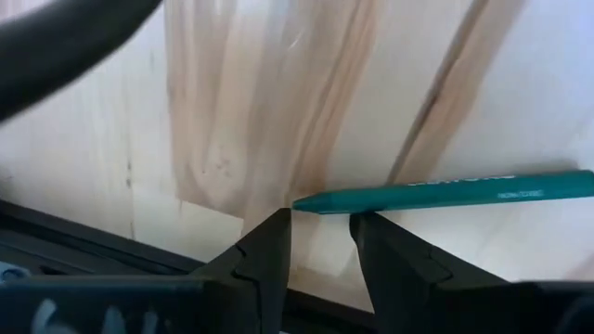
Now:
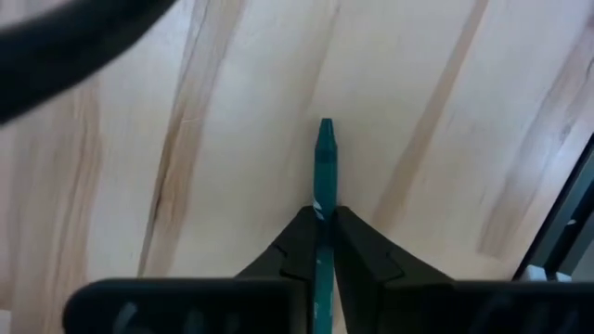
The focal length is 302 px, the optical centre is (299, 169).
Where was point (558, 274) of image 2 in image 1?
out of view
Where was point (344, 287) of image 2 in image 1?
on the gripper
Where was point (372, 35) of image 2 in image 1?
out of view
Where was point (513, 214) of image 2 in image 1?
out of view
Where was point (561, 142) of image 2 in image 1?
out of view
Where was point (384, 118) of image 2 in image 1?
out of view
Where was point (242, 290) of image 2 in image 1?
on the gripper
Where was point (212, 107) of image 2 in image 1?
out of view
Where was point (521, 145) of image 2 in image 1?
out of view
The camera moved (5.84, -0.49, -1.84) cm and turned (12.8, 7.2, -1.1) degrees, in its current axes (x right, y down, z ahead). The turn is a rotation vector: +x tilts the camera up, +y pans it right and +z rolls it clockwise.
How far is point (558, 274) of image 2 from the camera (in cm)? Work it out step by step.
In image 1: out of view, so can't triangulate
Depth ≈ 10.8 cm
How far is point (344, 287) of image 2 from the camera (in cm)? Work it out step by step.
In image 1: it moves with the camera, so can't triangulate
Depth ≈ 8.3 cm
